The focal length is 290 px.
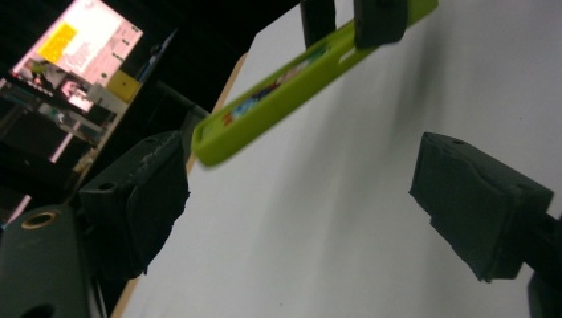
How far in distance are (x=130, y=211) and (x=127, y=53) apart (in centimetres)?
184.8

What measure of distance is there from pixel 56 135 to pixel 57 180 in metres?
0.471

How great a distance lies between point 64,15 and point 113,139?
888mm

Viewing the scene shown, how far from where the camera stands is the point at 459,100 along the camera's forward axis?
190 millimetres

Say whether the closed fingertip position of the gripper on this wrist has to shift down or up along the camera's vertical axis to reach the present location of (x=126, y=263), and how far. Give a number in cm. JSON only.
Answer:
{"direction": "down", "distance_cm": 2.5}

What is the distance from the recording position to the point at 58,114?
1.168 m

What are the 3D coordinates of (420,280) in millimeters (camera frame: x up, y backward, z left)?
(-65, -153, -75)

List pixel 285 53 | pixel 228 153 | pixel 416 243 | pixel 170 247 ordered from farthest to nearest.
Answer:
pixel 285 53 → pixel 170 247 → pixel 416 243 → pixel 228 153

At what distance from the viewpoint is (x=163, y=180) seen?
8.6 cm

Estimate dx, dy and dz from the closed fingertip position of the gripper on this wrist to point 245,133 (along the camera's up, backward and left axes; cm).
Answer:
(1.5, -3.0, 2.7)

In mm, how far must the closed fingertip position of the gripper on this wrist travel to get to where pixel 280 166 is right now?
192

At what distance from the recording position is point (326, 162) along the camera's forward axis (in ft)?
0.832

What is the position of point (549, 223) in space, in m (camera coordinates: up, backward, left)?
(-0.014, -0.063, -0.059)

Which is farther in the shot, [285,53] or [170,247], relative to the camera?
[285,53]

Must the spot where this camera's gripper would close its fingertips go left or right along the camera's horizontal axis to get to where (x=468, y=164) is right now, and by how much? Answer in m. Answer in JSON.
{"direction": "right", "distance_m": 0.039}

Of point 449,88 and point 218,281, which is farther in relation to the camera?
point 218,281

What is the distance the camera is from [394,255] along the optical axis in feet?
0.555

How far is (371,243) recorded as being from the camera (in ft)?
0.603

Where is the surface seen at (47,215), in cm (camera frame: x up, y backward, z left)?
(-1.3, -6.8, 5.6)

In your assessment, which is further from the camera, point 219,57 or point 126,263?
point 219,57

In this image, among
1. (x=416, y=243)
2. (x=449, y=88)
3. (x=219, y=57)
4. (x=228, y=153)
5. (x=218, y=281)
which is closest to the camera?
(x=228, y=153)

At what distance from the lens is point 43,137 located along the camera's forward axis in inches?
53.57

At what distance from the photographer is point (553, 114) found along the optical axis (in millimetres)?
147

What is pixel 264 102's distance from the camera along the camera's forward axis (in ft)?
0.461

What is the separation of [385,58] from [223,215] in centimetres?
24.0

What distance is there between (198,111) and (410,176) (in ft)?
5.716

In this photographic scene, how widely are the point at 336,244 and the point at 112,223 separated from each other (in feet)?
0.533
